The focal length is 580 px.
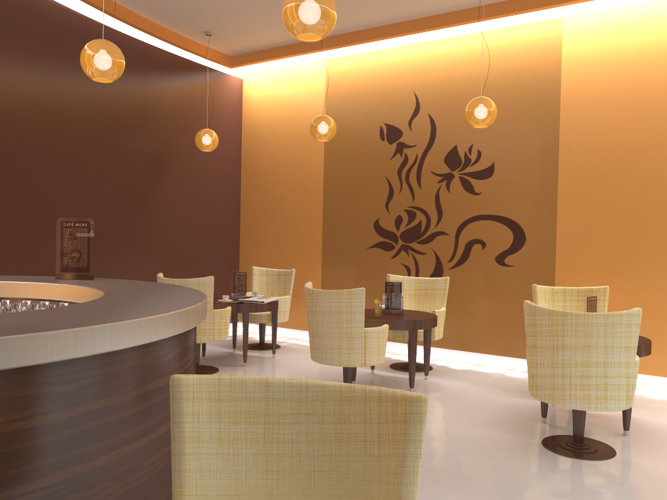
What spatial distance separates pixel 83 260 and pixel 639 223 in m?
5.23

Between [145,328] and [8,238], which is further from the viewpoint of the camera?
[8,238]

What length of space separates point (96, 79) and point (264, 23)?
3351mm

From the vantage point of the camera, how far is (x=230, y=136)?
28.4ft

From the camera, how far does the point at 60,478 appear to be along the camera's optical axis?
6.36ft

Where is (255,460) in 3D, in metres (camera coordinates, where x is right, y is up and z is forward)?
(-0.23, -0.62, 1.72)

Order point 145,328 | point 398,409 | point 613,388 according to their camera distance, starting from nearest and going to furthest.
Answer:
1. point 398,409
2. point 145,328
3. point 613,388

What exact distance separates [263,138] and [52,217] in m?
3.45

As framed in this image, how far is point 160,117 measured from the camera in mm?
7501

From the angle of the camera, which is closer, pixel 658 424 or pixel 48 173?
pixel 658 424

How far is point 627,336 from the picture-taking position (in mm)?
3662

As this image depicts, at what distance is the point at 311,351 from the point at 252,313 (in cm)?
230

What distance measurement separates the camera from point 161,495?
7.96 ft

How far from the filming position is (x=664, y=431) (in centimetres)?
444

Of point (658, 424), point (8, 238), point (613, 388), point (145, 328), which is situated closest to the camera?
point (145, 328)

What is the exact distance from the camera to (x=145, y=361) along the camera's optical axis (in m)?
2.28

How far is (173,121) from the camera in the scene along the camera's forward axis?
7699mm

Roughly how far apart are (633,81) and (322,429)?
573cm

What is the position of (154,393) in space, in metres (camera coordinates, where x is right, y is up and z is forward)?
(-0.72, -0.58, 2.35)

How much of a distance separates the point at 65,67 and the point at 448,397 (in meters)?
5.14

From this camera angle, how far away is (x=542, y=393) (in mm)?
3904

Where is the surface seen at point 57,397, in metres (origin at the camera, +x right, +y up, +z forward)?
(-0.91, -0.49, 1.92)

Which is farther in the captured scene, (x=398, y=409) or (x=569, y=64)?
(x=569, y=64)
